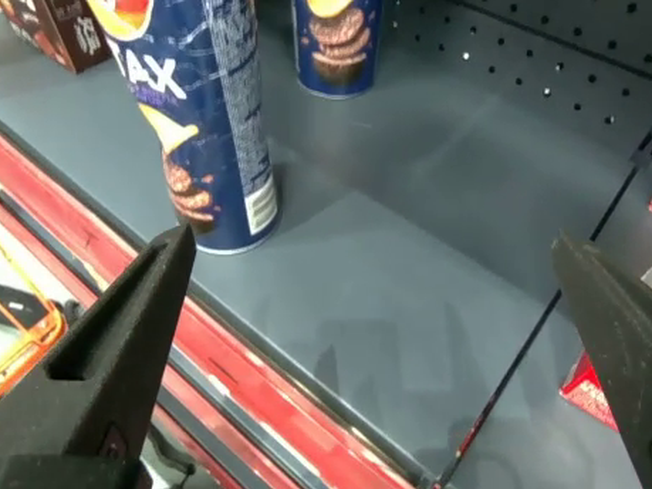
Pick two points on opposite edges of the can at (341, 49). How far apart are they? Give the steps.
Actual size ≈ 6.4 cm
Edge pixels: (296, 49), (377, 49)
Size in pixels = 377 − 296 = 81 px
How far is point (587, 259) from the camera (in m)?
0.10
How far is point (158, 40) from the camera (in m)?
0.17
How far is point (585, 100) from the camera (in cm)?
35.3
